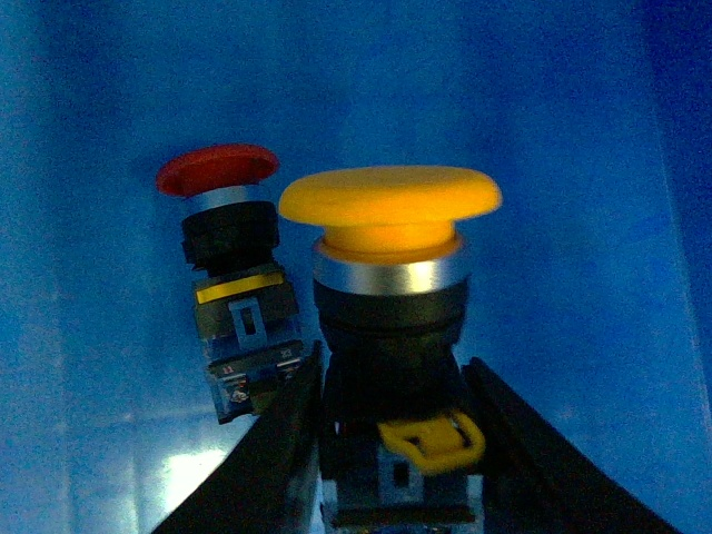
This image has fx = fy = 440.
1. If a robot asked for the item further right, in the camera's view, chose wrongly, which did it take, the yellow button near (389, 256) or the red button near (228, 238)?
the red button
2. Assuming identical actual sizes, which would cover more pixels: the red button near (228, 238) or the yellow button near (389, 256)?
the yellow button
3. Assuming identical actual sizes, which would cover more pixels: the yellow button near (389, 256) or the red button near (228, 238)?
the yellow button
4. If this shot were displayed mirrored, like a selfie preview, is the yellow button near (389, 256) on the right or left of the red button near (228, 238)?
left
